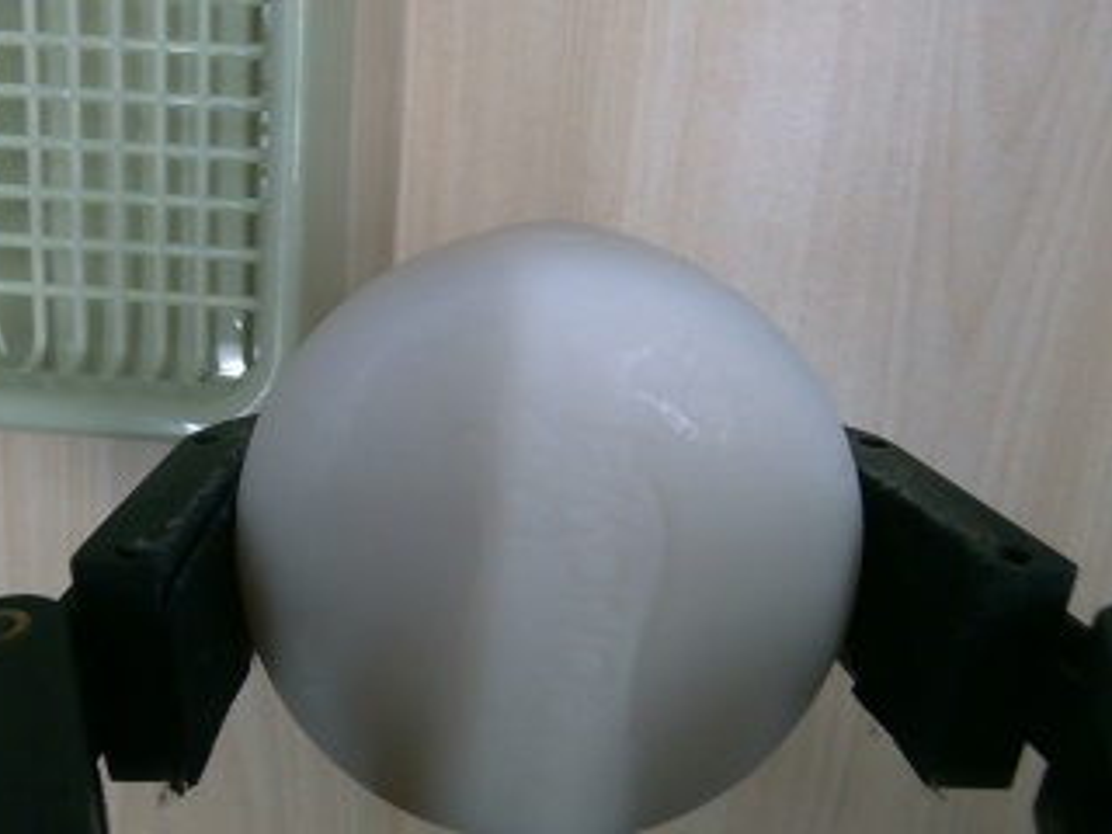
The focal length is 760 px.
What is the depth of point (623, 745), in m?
0.07
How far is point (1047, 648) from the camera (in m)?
0.07
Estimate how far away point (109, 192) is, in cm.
15.3
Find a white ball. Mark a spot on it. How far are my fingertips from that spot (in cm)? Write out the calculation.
Where the fingertips would meet: at (526, 467), depth ≈ 11.4 cm
White ball: at (550, 502), depth ≈ 6.8 cm
Forward = object depth - fingertip depth = 6.8 - 11.4 = -4.6 cm
Right of the fingertips ≈ -0.2 cm
Down from the fingertips ≈ 0.0 cm
Distance = sqrt(forward^2 + right^2 + down^2) = sqrt((-4.6)^2 + (-0.2)^2 + 0.0^2) = 4.6 cm
